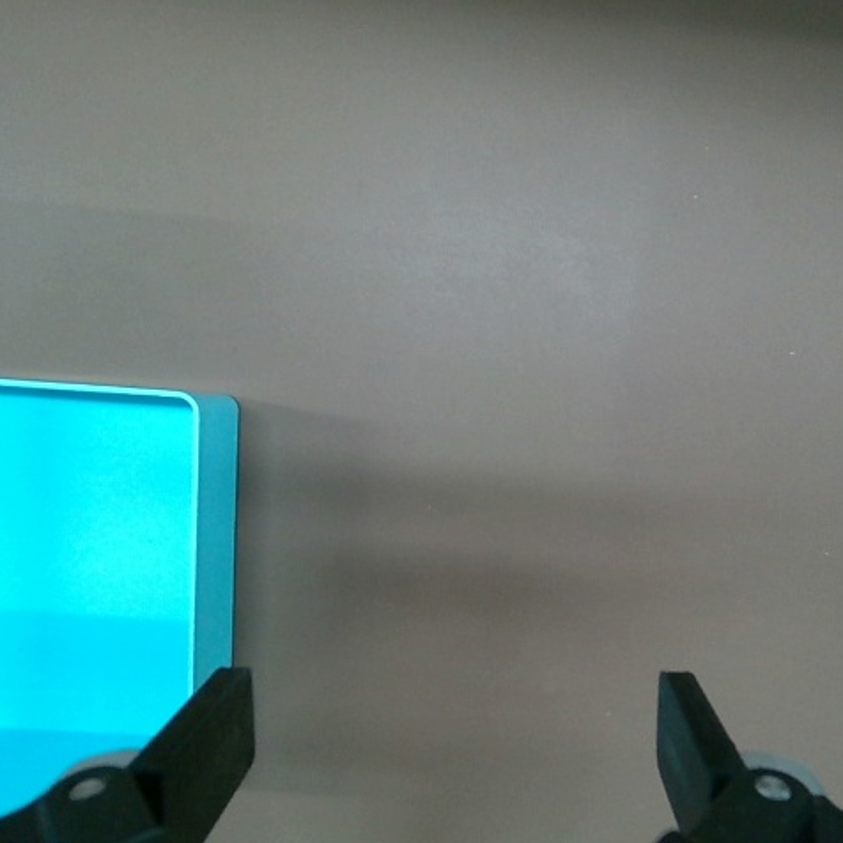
left or right the turquoise bin located at <215, 526>: Left.
depth at the turquoise bin located at <215, 526>: 51 centimeters.
